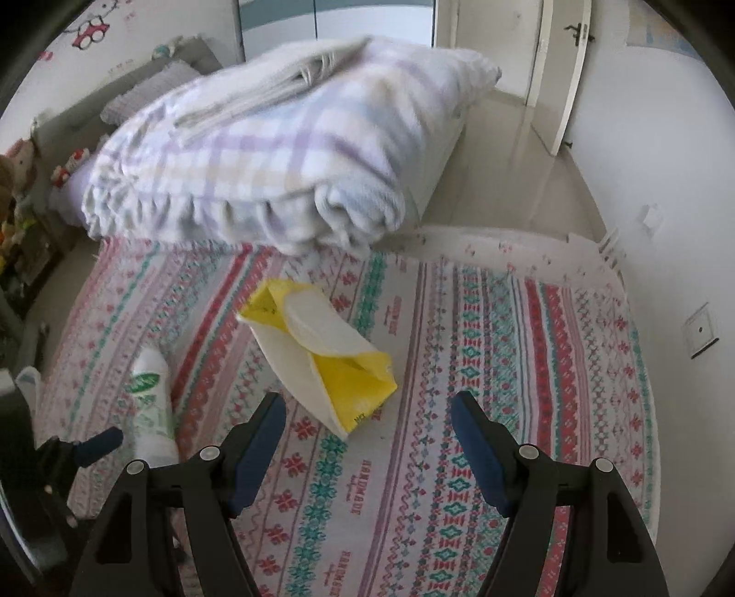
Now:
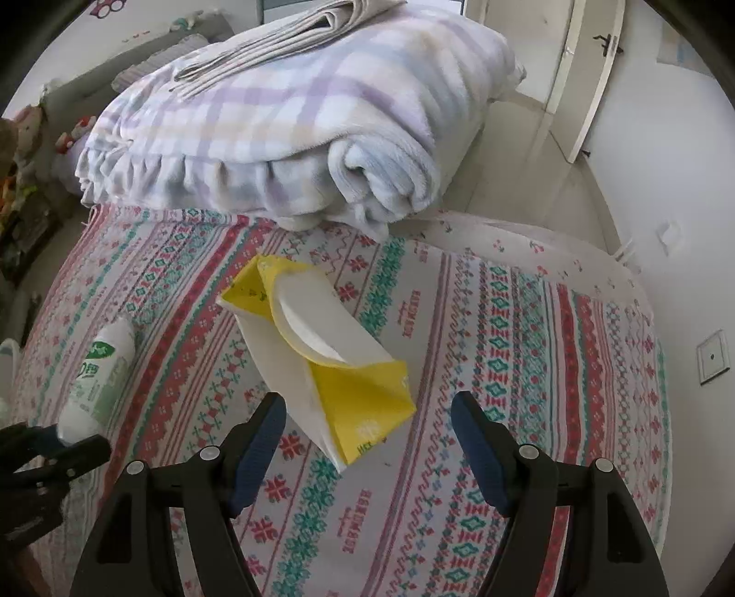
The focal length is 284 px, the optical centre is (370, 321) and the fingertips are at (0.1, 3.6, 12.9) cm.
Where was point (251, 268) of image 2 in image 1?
[263, 290]
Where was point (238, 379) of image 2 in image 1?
[257, 379]
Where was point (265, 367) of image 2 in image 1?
[279, 368]
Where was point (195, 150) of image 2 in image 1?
[201, 191]
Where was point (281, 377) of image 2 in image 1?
[292, 374]
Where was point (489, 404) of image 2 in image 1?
[465, 384]
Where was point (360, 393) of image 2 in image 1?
[352, 379]
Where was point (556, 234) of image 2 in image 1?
[525, 234]
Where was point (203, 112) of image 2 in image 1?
[205, 157]
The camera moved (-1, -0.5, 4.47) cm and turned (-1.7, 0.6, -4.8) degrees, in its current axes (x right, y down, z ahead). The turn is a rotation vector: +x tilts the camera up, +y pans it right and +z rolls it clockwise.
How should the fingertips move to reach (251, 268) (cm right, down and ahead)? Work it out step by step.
Match in image 1: (263, 290)
Lens distortion: too large to triangulate
Depth by eye ≈ 15.0 cm
Right of the camera ≈ -6.8 cm
Down from the camera ≈ -3.0 cm
Offset = (right, down, depth) - fingertips = (-6.8, -3.0, 15.0) - (0.1, 3.6, 12.9) = (-6.9, -6.6, 2.1) cm
Between the fingers? no
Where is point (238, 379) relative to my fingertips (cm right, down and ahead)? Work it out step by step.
Match in image 1: (257, 379)
Lens distortion: small
Without the rotation = (257, 379) rotated by (1.7, -0.6, 4.8) degrees = (250, 361)
Disparity in y = 361 - 379 = -18 px
Pixels from centre = 361 - 321 = 40 px
Depth = (focal length × move down - pixels from centre × move ahead) / disparity = (284 × (-0.5) - 40 × 4.47) / (-18) = (-142 - 178.8) / (-18) = -320.8 / (-18) = 17.8 cm
Right of the camera ≈ -9.1 cm
Down from the camera ≈ 4.0 cm
Offset = (right, down, depth) - fingertips = (-9.1, 4.0, 17.8) - (0.1, 3.6, 12.9) = (-9.2, 0.4, 4.9) cm
Between the fingers? no
